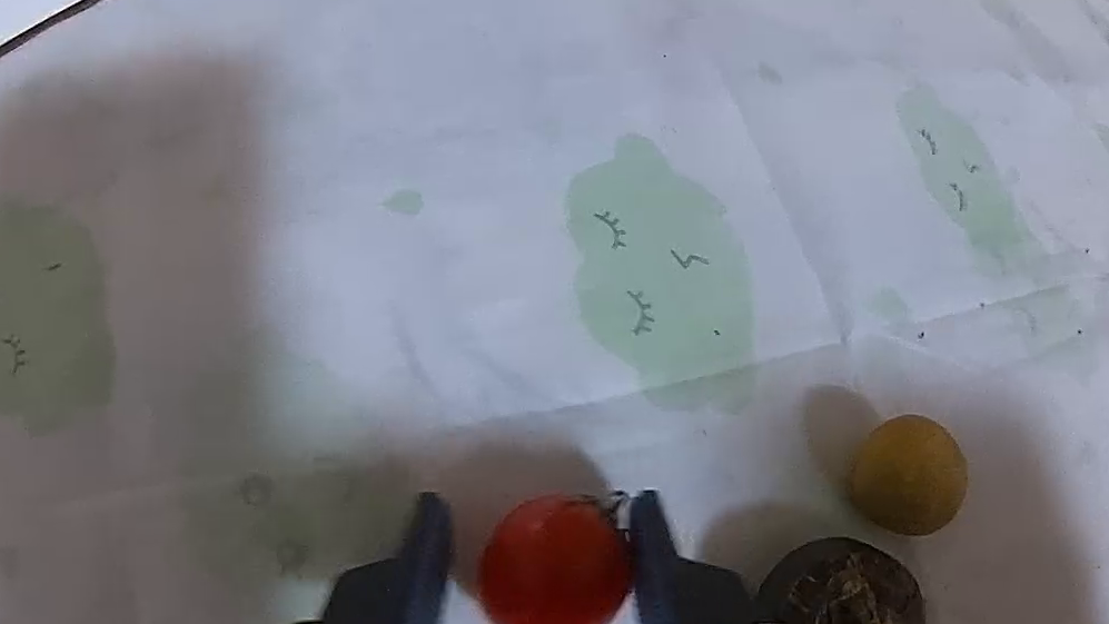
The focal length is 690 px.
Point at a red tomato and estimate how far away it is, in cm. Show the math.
Pixel: (554, 568)
Endpoints: (488, 616), (616, 529)
Size in the image = sqrt((616 - 488)^2 + (616 - 529)^2) = 155 px
Real size: about 2.7 cm
Depth = focal length * real size / size in the image = 690 * 2.7 / 155 = 12.0 cm
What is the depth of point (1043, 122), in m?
0.215
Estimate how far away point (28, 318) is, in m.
0.128
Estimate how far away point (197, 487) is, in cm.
12.1
